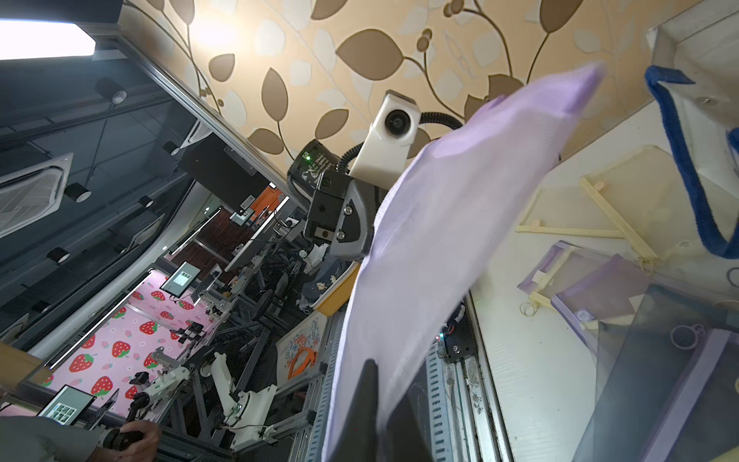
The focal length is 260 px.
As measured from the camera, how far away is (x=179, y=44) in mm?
653

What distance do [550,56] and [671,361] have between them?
0.59m

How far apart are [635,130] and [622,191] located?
16.3 cm

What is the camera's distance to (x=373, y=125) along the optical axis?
0.23 m

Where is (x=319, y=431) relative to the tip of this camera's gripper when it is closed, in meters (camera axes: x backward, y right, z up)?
(-0.584, -0.148, -0.452)

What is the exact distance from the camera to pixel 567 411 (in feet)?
1.12

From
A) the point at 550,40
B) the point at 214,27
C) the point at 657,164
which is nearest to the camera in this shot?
the point at 657,164

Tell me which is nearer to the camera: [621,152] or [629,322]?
[629,322]

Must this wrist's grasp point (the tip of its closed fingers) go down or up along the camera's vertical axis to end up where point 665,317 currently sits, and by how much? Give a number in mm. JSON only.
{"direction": "down", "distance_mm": 48}

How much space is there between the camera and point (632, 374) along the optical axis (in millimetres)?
299

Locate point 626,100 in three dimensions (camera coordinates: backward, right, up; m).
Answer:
(-0.616, 0.600, 0.281)

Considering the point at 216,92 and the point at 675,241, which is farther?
the point at 216,92

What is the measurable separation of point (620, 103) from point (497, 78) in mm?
301

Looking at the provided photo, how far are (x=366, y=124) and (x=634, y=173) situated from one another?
57.3cm

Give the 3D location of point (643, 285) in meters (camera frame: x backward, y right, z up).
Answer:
(-0.357, 0.371, -0.076)

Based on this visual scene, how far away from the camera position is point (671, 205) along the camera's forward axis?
0.39 m

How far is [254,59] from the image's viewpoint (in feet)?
2.14

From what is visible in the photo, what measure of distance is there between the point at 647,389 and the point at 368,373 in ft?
1.25

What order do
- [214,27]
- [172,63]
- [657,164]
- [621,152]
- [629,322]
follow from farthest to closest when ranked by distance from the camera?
[172,63] > [214,27] > [621,152] > [657,164] > [629,322]

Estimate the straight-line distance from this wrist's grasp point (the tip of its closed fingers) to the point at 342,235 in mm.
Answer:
143

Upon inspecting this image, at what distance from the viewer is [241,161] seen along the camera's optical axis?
3.079 feet

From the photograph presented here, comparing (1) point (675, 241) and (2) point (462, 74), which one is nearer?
(1) point (675, 241)

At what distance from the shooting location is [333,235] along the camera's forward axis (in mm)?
248

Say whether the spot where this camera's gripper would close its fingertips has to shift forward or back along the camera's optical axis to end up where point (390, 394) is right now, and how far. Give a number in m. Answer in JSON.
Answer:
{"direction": "back", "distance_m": 0.019}

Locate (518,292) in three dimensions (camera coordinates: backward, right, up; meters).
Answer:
(-0.509, 0.282, -0.121)

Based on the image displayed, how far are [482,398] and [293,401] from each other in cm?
73.8

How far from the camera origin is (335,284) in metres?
0.92
